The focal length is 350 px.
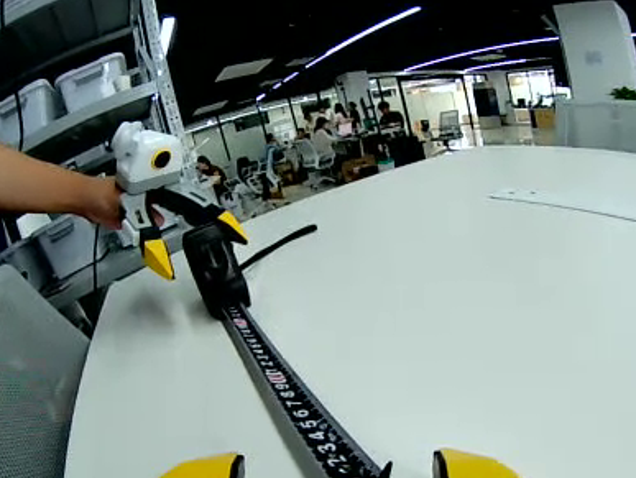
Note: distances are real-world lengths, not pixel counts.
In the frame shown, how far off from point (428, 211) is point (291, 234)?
0.201 m

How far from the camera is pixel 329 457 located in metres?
0.125

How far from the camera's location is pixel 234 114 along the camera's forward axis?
5.814 metres

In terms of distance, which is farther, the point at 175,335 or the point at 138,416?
the point at 175,335

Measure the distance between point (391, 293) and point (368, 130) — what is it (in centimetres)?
555.7

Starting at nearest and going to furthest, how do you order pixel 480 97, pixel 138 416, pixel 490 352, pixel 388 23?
1. pixel 490 352
2. pixel 138 416
3. pixel 388 23
4. pixel 480 97

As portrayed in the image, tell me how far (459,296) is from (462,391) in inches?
4.01

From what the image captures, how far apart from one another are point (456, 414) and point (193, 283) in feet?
1.310

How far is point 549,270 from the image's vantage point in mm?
242

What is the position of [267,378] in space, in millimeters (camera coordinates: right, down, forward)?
(-31, 81, 191)

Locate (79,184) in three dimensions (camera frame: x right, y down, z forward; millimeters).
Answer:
(-311, -83, 375)

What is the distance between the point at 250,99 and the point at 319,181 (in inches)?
81.63

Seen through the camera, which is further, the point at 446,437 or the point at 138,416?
the point at 138,416

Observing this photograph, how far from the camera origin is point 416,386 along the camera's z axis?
17.1 centimetres

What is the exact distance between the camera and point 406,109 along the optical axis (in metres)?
5.536

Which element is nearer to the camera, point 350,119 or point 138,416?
point 138,416

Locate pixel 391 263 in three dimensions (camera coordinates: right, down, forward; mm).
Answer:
(73, 24, 336)

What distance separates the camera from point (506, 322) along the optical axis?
0.651 feet

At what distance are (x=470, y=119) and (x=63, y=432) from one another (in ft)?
20.297

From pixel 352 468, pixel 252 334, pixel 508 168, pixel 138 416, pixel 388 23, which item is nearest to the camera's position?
pixel 352 468

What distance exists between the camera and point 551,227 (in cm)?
32.0

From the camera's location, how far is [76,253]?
3.853ft

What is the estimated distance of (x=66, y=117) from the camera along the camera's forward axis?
863mm
